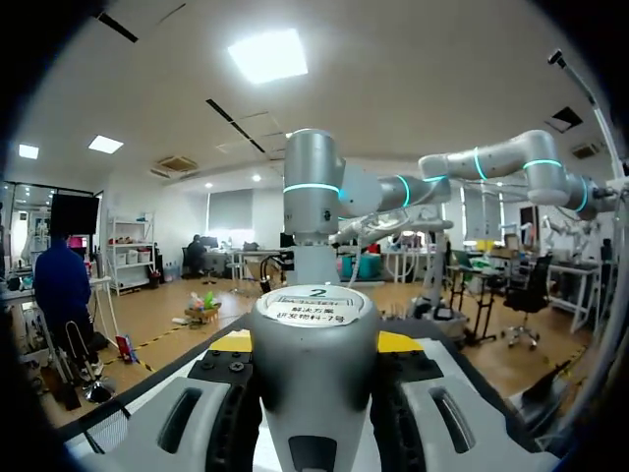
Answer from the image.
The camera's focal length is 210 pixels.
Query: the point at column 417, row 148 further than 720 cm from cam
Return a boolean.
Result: false
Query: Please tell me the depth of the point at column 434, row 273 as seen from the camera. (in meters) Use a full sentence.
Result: The distance from the camera to the point at column 434, row 273 is 1.915 m.
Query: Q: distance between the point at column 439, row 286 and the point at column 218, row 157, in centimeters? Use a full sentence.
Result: The vector from the point at column 439, row 286 to the point at column 218, row 157 has a length of 409.3 cm.
